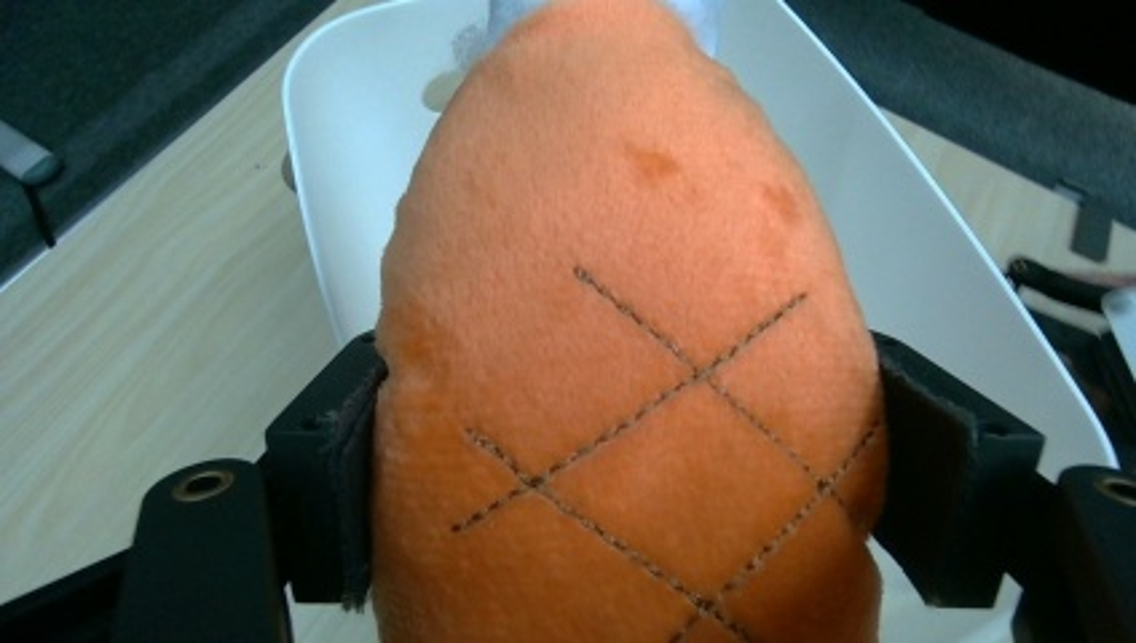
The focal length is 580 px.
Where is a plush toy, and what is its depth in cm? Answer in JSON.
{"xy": [633, 440], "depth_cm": 6.6}
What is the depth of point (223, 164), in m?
0.340
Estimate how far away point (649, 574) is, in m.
0.066
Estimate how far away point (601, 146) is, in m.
0.070
